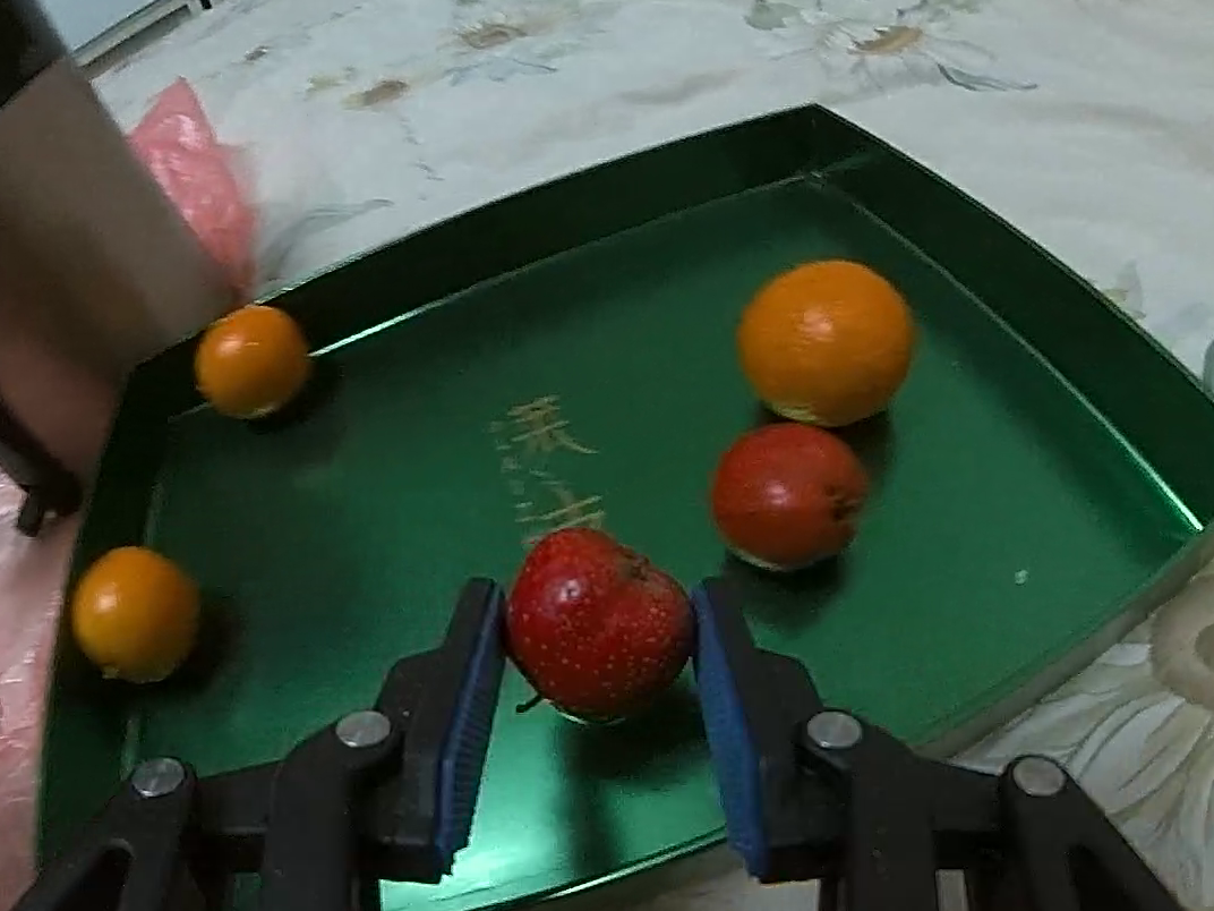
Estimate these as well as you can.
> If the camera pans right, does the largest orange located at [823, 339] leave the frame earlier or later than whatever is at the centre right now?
Later
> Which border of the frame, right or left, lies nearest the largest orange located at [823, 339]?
Right
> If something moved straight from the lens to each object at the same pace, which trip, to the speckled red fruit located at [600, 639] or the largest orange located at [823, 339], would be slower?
The largest orange
